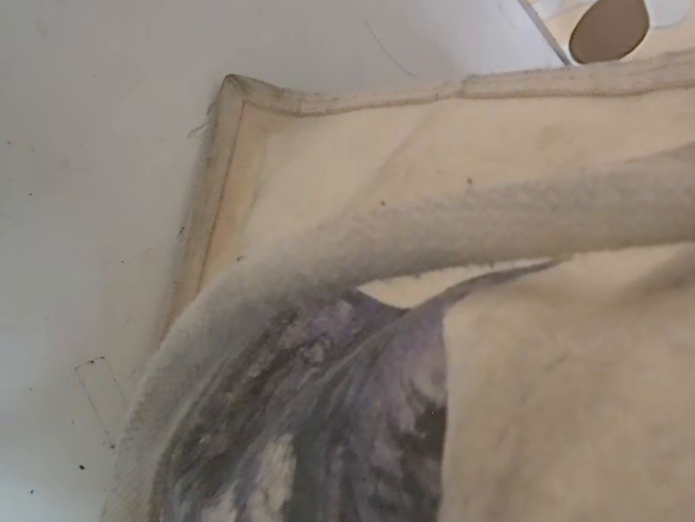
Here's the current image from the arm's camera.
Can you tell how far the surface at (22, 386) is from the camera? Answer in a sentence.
In camera coordinates, the surface at (22, 386) has a depth of 251 millimetres.
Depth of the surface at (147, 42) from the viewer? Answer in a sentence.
The distance between the lens and the surface at (147, 42) is 302 millimetres.
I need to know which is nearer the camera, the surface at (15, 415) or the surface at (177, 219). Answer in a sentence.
The nearer to the camera, of the surface at (15, 415) and the surface at (177, 219), is the surface at (15, 415).
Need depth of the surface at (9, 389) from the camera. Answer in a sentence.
Looking through the camera, the surface at (9, 389) is about 248 millimetres away.
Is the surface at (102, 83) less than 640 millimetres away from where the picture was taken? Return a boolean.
true
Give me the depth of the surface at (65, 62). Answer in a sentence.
The range from the camera to the surface at (65, 62) is 279 millimetres.
